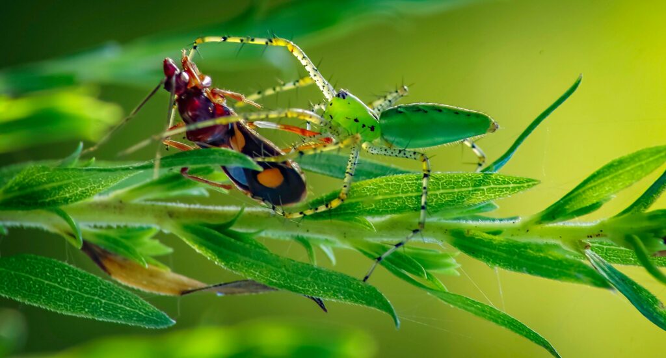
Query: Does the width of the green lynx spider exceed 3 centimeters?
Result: no
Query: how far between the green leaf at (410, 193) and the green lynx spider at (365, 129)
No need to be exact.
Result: ~2 centimeters
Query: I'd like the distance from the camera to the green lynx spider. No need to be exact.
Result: ~9 centimeters
